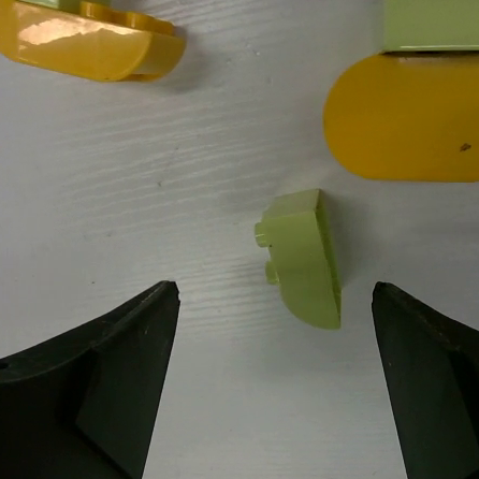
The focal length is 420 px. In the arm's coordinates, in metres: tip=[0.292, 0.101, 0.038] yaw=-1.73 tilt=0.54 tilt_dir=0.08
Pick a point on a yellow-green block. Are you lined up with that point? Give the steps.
Yellow-green block: at (446, 15)
Going straight down, the gripper lands at: (275, 284)
Error right in the picture ≈ 0.048 m
Error up in the picture ≈ 0.085 m
Picture right, in the arm's axes = (cos(yaw), sin(yaw)) = (cos(-1.73), sin(-1.73)) = (-0.159, -0.987)
Picture up, in the arm's axes = (-sin(yaw), cos(yaw)) = (0.987, -0.159)
Move = error right * picture right + error up * picture up = 0.048 * (-0.159, -0.987) + 0.085 * (0.987, -0.159) = (0.076, -0.061) m
Goal = tip + move = (0.292, 0.101) + (0.076, -0.061) = (0.368, 0.040) m
Length of the move = sqrt(0.076^2 + (-0.061)^2) = 0.097 m
Lined up (within 0.02 m)? 0.097 >= 0.02, so no
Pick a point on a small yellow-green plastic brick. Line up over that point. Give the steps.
Small yellow-green plastic brick: at (304, 258)
Going straight down, the gripper lands at: (275, 284)
Error right in the picture ≈ 0.010 m
Error up in the picture ≈ 0.011 m
Picture right, in the arm's axes = (cos(yaw), sin(yaw)) = (cos(-1.73), sin(-1.73)) = (-0.159, -0.987)
Picture up, in the arm's axes = (-sin(yaw), cos(yaw)) = (0.987, -0.159)
Move = error right * picture right + error up * picture up = 0.010 * (-0.159, -0.987) + 0.011 * (0.987, -0.159) = (0.009, -0.012) m
Goal = tip + move = (0.292, 0.101) + (0.009, -0.012) = (0.301, 0.089) m
Length of the move = sqrt(0.009^2 + (-0.012)^2) = 0.015 m
Already lined up (within 0.02 m)? 0.015 < 0.02, so yes
